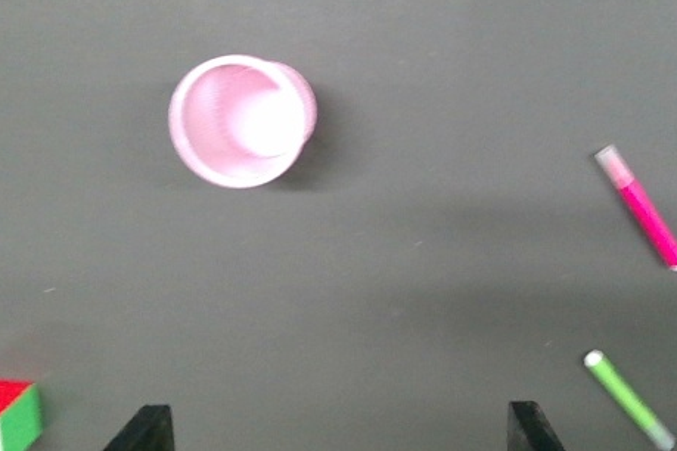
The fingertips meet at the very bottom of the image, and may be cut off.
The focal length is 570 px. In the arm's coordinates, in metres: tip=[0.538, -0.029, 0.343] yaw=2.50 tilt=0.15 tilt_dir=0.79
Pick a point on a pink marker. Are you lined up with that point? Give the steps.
Pink marker: at (608, 158)
Where the gripper would land: (375, 199)
Offset right in the image ≈ 0.200 m
Offset up in the image ≈ 0.035 m
Image right, in the arm's axes = (cos(yaw), sin(yaw)) = (cos(2.50), sin(2.50)) = (-0.801, 0.598)
Image up, in the arm's axes = (-sin(yaw), cos(yaw)) = (-0.598, -0.801)
Move = offset right · image right + offset up · image up = 0.200 · (-0.801, 0.598) + 0.035 · (-0.598, -0.801) = (-0.181, 0.092) m
New position = tip + move = (0.538, -0.029) + (-0.181, 0.092) = (0.357, 0.063) m
Distance to move = √((-0.181)² + 0.092²) = 0.203 m
Lined up (within 0.02 m)? 0.203 ≥ 0.02, so no
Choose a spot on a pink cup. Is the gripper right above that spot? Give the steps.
Pink cup: at (242, 114)
Where the gripper would land: (375, 199)
Offset right in the image ≈ -0.110 m
Offset up in the image ≈ 0.077 m
Image right, in the arm's axes = (cos(yaw), sin(yaw)) = (cos(2.50), sin(2.50)) = (-0.801, 0.598)
Image up, in the arm's axes = (-sin(yaw), cos(yaw)) = (-0.598, -0.801)
Move = offset right · image right + offset up · image up = -0.110 · (-0.801, 0.598) + 0.077 · (-0.598, -0.801) = (0.042, -0.127) m
New position = tip + move = (0.538, -0.029) + (0.042, -0.127) = (0.580, -0.156) m
Distance to move = √(0.042² + (-0.127)²) = 0.134 m
Lined up (within 0.02 m)? 0.134 ≥ 0.02, so no
